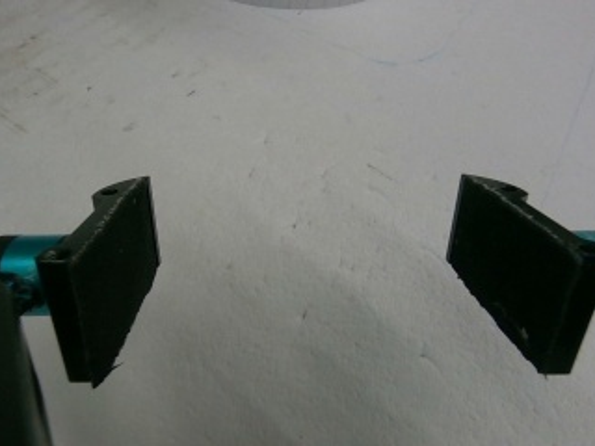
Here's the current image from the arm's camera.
**Question:** Roughly how far is the spot at pixel (584,307) from the spot at pixel (428,279) in the actual scene?
(1) 6.8 centimeters
(2) 20.0 centimeters
(3) 11.6 centimeters
(4) 3.9 centimeters
**Answer:** (1) 6.8 centimeters

**Question:** What's the difference between how far the spot at pixel (514,413) is and how far the spot at pixel (584,307) is from the camera?
(1) 4.6 centimeters
(2) 9.7 centimeters
**Answer:** (1) 4.6 centimeters

**Question:** I'd like to know the distance between the spot at pixel (387,110) and the spot at pixel (514,413).
(1) 27.2 centimeters
(2) 12.6 centimeters
**Answer:** (2) 12.6 centimeters

**Question:** Give the depth of the spot at pixel (339,259) relative to the camera.
(1) 140.2 centimeters
(2) 64.8 centimeters
(3) 30.0 centimeters
(4) 13.8 centimeters
**Answer:** (4) 13.8 centimeters

**Question:** Say the depth of the spot at pixel (387,110).
(1) 18.5 centimeters
(2) 27.0 centimeters
**Answer:** (1) 18.5 centimeters

